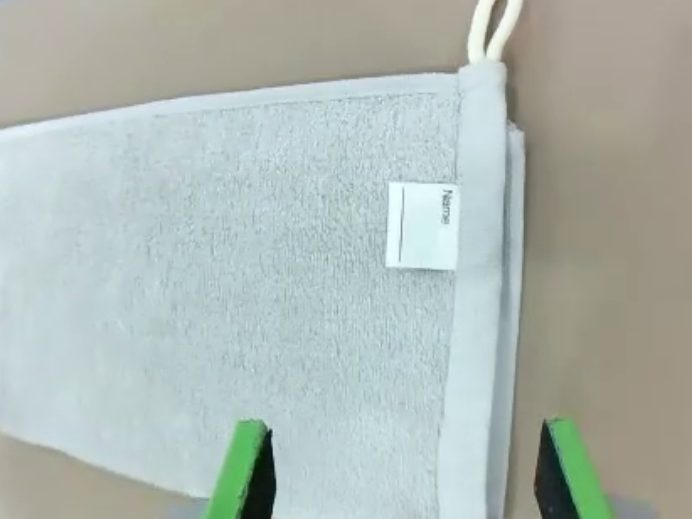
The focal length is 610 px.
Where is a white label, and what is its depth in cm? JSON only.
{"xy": [418, 226], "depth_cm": 22.6}
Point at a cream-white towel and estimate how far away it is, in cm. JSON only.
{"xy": [214, 292], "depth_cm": 26.4}
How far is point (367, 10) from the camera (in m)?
0.224
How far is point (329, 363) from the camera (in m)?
0.248
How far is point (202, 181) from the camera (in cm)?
25.9
